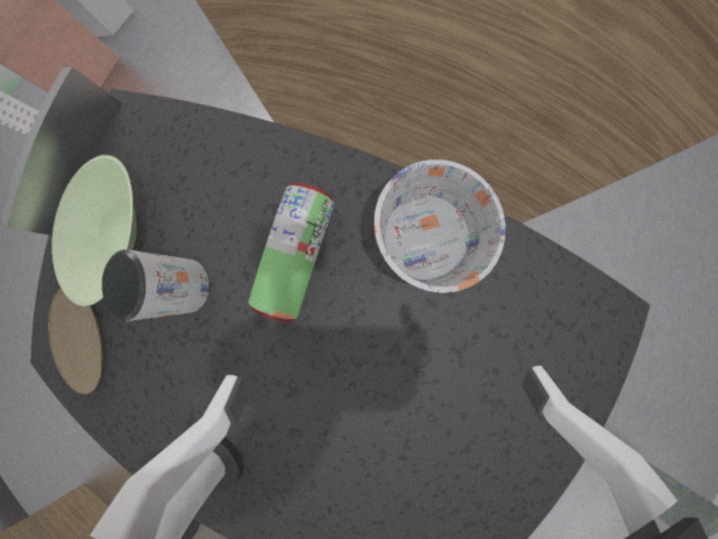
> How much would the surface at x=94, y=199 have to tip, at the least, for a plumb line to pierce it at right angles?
49°
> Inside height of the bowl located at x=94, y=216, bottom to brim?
2.4 inches
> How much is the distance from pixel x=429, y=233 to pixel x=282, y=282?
6.3 inches
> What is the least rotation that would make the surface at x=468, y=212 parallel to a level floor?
83°
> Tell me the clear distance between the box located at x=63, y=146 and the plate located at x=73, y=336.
3.5 inches
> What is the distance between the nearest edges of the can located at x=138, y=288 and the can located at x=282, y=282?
2.6 inches
